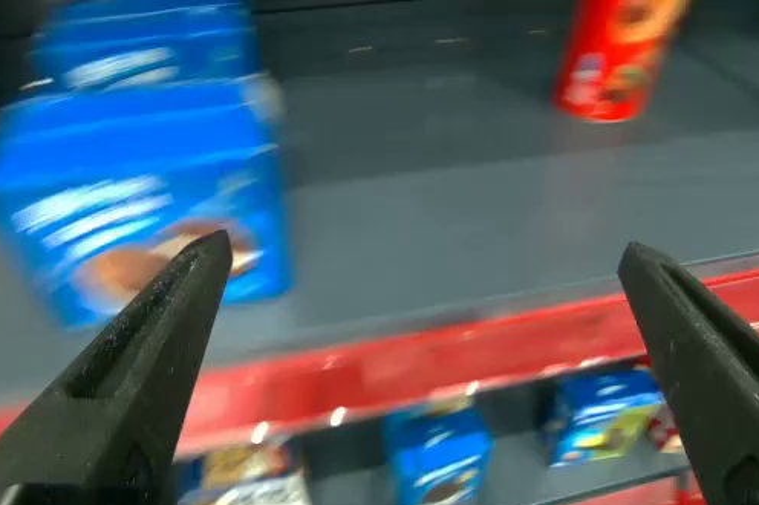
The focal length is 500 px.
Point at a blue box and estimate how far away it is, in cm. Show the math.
Position in the image: (605, 404)
Edges: (545, 422), (653, 412)
Size in pixels = √((653 - 545)² + (422 - 412)²) = 108 px
Actual size ≈ 12.4 cm
Distance = focal length × actual size / size in pixels = 500 × 12.4 / 108 = 57.4 cm
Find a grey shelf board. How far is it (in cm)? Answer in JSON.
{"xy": [472, 201], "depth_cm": 33.0}
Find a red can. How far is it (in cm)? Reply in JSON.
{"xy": [625, 28], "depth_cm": 34.4}
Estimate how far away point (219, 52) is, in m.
0.306
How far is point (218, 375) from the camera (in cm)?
25.0
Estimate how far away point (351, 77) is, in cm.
43.7
